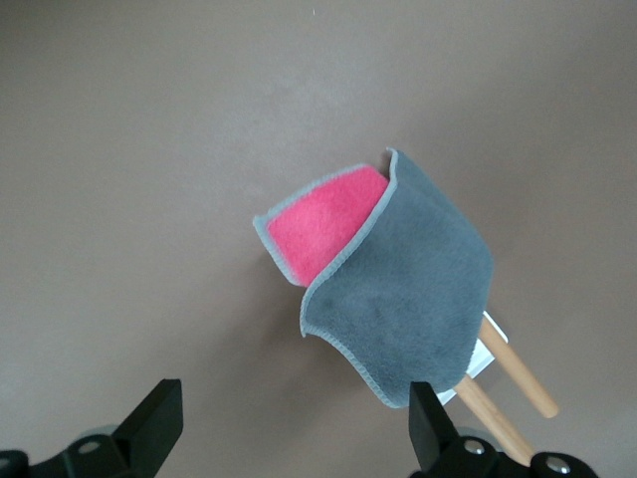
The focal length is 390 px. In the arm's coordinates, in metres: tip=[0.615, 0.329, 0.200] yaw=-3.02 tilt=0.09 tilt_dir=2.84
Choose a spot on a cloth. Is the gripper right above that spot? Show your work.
Cloth: pixel (408, 289)
Where the gripper would land: (292, 282)
Error right in the image ≈ 0.070 m
Error up in the image ≈ 0.024 m
Image right, in the arm's axes = (cos(yaw), sin(yaw)) = (cos(-3.02), sin(-3.02)) = (-0.993, -0.121)
Image up, in the arm's axes = (-sin(yaw), cos(yaw)) = (0.121, -0.993)
Move = error right · image right + error up · image up = 0.070 · (-0.993, -0.121) + 0.024 · (0.121, -0.993) = (-0.067, -0.032) m
Goal = tip + move = (0.615, 0.329) + (-0.067, -0.032) = (0.548, 0.297) m
Length of the move = √((-0.067)² + (-0.032)²) = 0.074 m
Lined up (within 0.02 m)? 0.074 ≥ 0.02, so no
